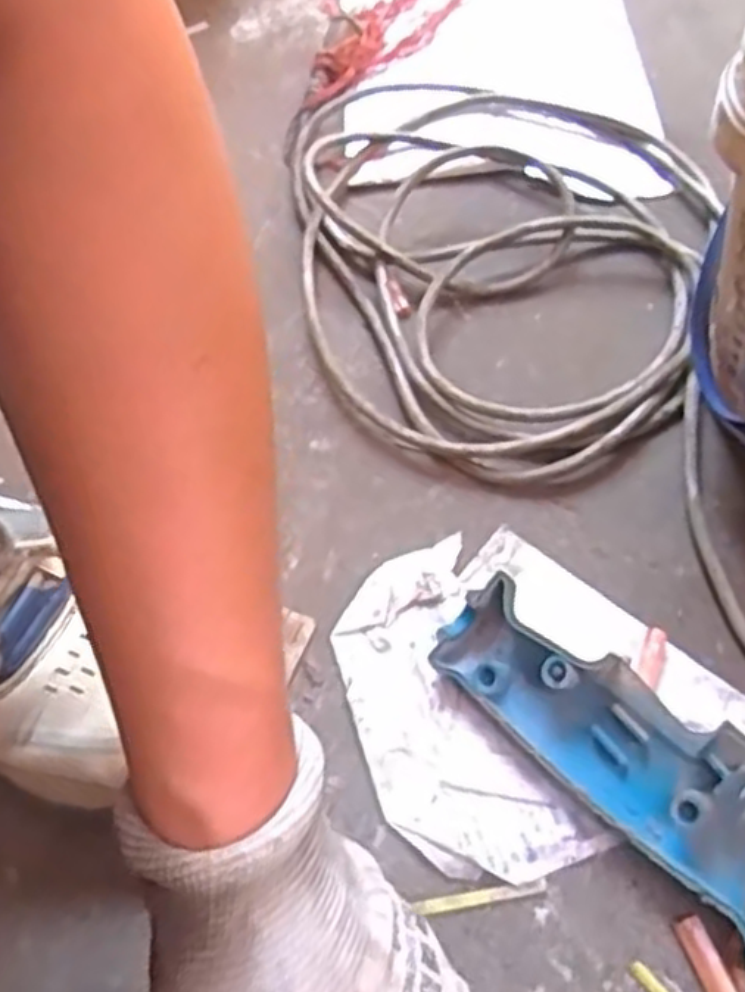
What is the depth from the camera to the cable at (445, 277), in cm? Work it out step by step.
Opposite edges: (294, 212), (719, 212)
Real size across the line of sight: about 23.7 cm
Size in pixels = 719 - 294 = 425 px
Focal length: about 950 px
Depth = focal length * real size / size in pixels = 950 * 23.7 / 425 = 53.0 cm
